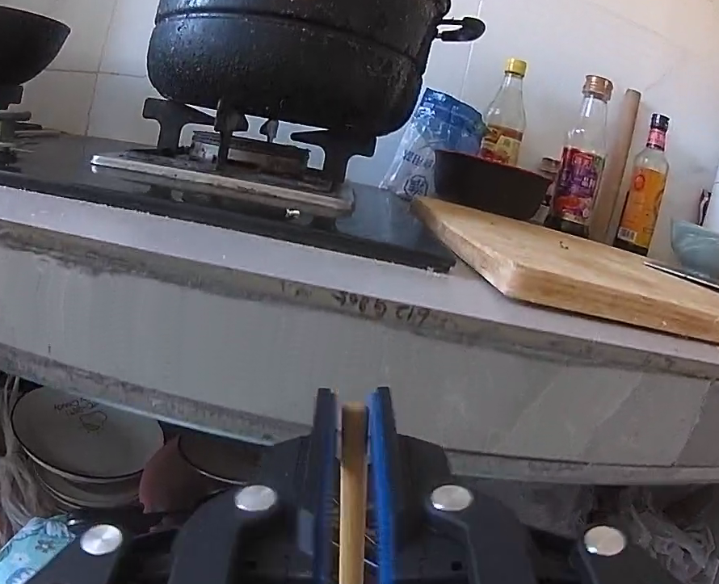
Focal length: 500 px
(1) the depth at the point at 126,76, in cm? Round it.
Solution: 69 centimeters
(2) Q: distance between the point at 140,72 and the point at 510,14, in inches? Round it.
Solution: 24 inches
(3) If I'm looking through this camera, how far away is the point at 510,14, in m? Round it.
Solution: 0.67 meters
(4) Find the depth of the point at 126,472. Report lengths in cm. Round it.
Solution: 49 centimeters
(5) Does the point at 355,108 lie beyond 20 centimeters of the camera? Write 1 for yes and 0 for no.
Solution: 1
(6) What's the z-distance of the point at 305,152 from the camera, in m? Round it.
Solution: 0.47 meters
